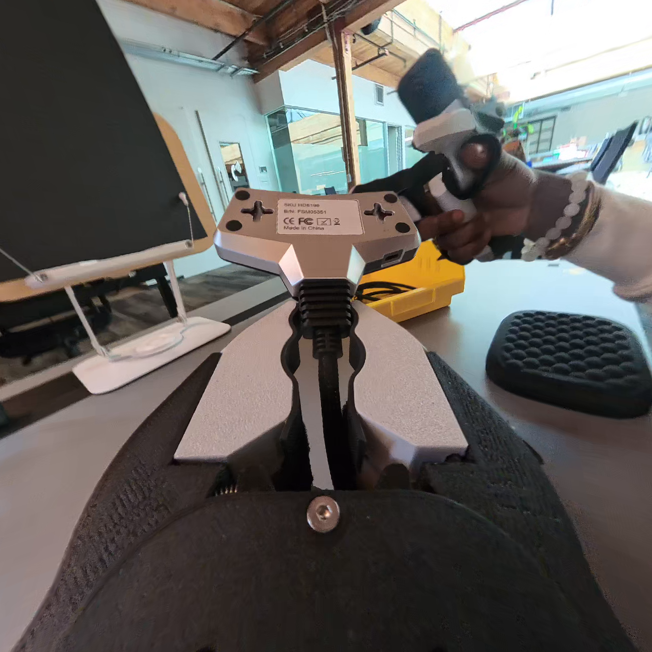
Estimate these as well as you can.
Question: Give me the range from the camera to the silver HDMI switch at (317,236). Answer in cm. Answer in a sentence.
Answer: The silver HDMI switch at (317,236) appears at a camera distance of 12.8 cm.

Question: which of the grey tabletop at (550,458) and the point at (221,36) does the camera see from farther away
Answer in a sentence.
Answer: Seen from the camera, of the grey tabletop at (550,458) and the point at (221,36) the further one is the point at (221,36).

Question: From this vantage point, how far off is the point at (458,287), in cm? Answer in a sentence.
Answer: The camera is separated from the point at (458,287) by 43.6 cm.

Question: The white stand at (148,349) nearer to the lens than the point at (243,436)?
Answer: no

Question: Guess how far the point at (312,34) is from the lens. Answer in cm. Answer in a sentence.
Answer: Measured from the camera, the point at (312,34) is 399.8 cm away.

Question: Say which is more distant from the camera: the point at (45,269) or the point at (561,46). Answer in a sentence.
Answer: Comparing how far the point at (45,269) and the point at (561,46) are from the camera, the farther is the point at (561,46).

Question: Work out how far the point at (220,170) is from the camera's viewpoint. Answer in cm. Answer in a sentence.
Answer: The camera is separated from the point at (220,170) by 475.7 cm.

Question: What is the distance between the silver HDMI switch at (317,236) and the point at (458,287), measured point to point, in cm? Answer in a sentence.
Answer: The estimated distance from the point at (458,287) to the silver HDMI switch at (317,236) is 37.6 cm.

